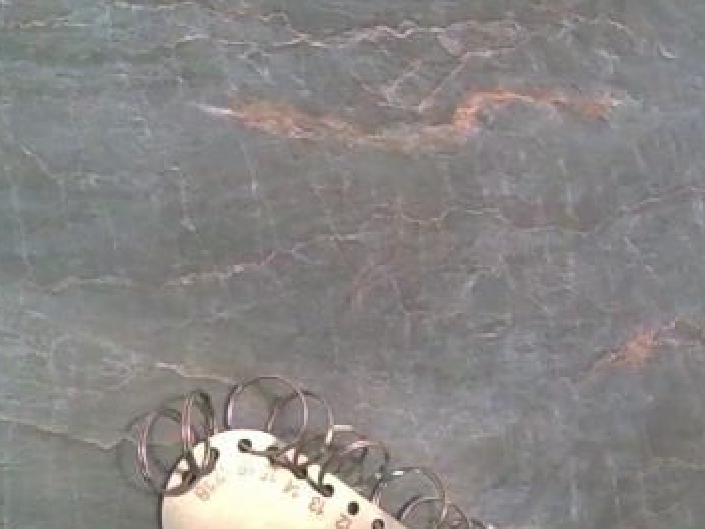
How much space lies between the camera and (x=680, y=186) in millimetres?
337

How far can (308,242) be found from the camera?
0.811ft

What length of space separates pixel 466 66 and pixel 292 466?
0.526ft

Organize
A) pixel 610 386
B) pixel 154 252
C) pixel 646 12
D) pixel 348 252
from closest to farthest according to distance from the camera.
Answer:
pixel 154 252 < pixel 348 252 < pixel 610 386 < pixel 646 12

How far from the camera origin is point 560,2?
1.077 feet

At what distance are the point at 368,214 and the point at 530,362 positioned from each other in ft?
0.259

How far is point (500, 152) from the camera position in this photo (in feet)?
0.961

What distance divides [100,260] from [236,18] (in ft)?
0.296

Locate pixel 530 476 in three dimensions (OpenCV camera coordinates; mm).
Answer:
(62, 73, 264)

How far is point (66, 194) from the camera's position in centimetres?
21.8

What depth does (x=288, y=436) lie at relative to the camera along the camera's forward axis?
22.8cm

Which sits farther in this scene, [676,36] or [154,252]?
[676,36]

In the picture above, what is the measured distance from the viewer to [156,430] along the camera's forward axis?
21.2 cm

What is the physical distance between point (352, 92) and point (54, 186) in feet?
0.333

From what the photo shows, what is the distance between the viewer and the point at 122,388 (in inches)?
8.31

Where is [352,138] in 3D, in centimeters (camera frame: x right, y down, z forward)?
(0.0, -4.1, 26.4)

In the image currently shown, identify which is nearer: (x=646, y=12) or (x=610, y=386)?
(x=610, y=386)

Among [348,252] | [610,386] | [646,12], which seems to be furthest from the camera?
[646,12]

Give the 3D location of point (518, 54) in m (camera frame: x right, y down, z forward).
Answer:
(0.065, -0.081, 0.310)

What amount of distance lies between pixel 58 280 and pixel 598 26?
0.244m

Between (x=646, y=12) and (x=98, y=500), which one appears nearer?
(x=98, y=500)

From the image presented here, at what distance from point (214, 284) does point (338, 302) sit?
0.039 meters

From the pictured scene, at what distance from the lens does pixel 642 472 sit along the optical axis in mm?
288
